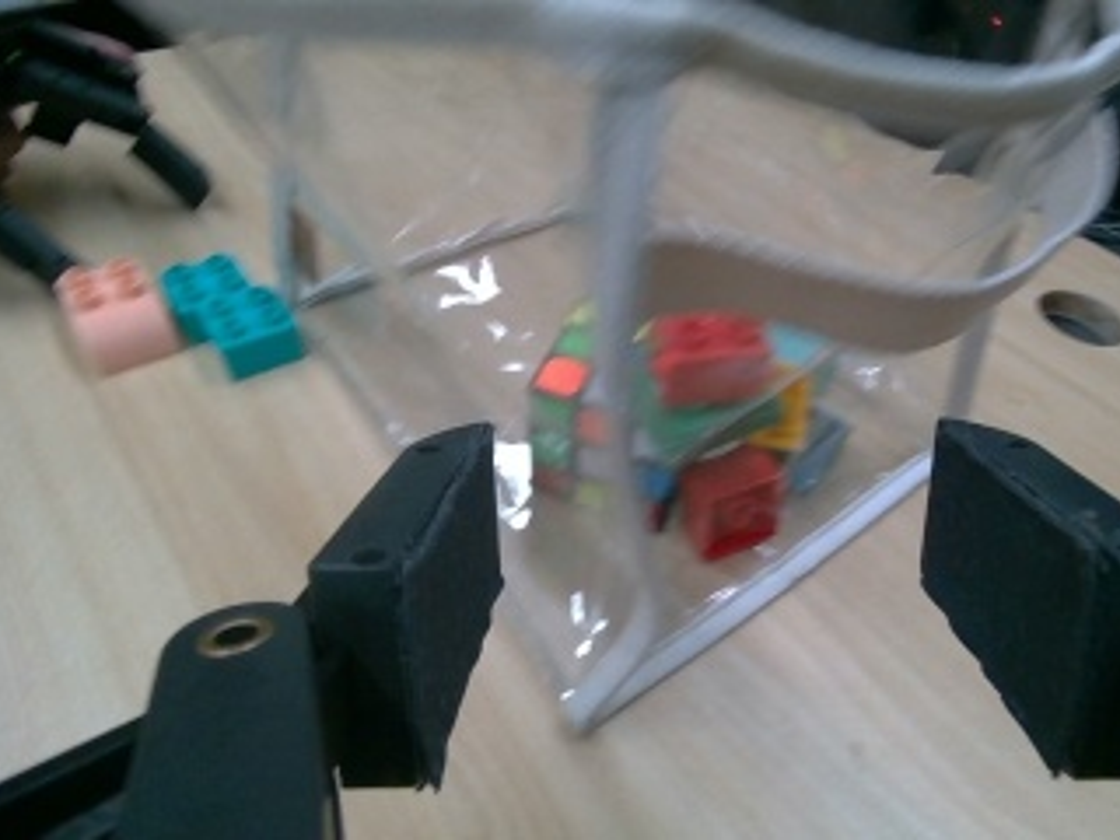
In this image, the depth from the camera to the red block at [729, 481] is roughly 26.7 centimeters.
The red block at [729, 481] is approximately 3.5 centimeters in width.
